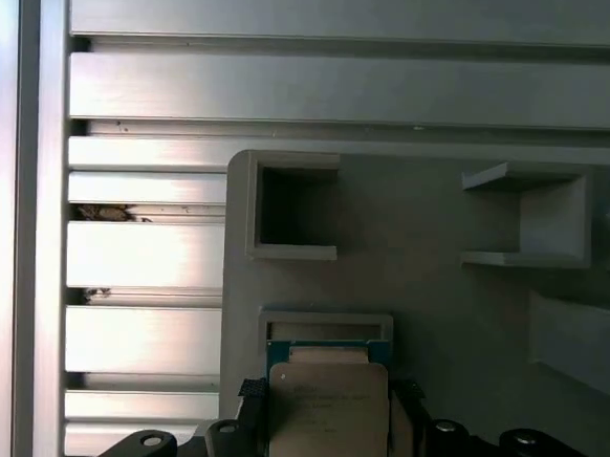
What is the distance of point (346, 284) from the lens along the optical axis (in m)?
0.187

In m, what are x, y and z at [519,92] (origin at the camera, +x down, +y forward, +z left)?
(-0.064, 0.197, -0.102)

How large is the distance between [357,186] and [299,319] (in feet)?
0.212

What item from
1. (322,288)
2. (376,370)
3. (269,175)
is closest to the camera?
(376,370)

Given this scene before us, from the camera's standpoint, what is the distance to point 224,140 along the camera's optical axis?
19.5 cm

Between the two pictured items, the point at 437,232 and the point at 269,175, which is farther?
the point at 437,232

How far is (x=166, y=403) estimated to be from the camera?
0.632 feet

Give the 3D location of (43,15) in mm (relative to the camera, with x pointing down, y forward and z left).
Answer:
(-100, 194, 123)

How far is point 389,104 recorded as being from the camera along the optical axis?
0.642ft

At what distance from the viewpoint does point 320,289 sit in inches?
7.35

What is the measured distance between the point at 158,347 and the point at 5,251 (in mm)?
84

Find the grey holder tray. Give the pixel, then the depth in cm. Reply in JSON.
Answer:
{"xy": [439, 282], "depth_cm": 18.8}

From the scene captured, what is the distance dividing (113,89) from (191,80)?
37mm

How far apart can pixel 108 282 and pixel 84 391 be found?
0.053 meters

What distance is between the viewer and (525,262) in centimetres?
15.0

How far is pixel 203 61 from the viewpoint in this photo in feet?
0.638

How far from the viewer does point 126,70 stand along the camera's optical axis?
0.194 meters

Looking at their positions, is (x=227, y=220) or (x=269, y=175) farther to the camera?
(x=227, y=220)
